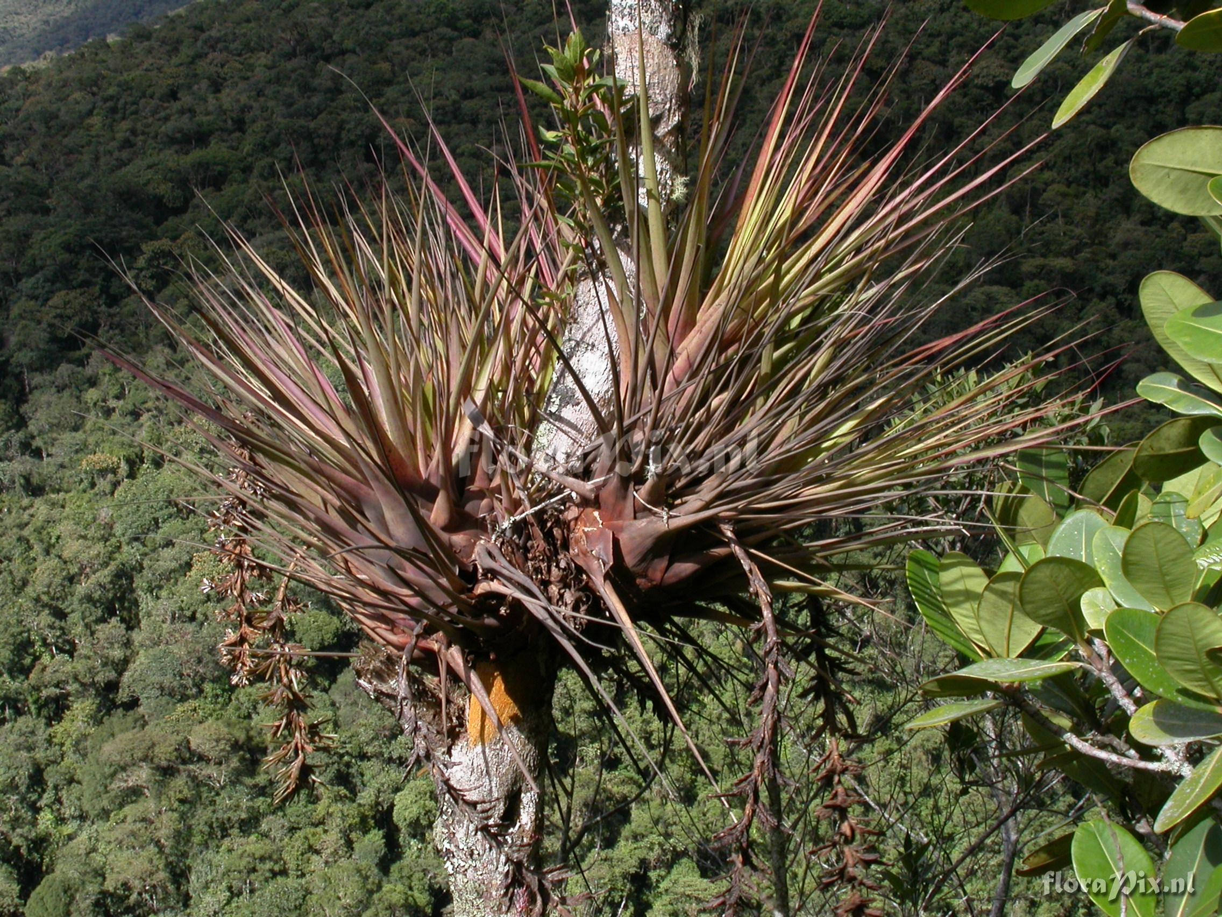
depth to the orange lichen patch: 1.27 m
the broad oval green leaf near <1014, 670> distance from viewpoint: 1.03 m
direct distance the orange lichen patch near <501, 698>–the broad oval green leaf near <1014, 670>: 0.48 m
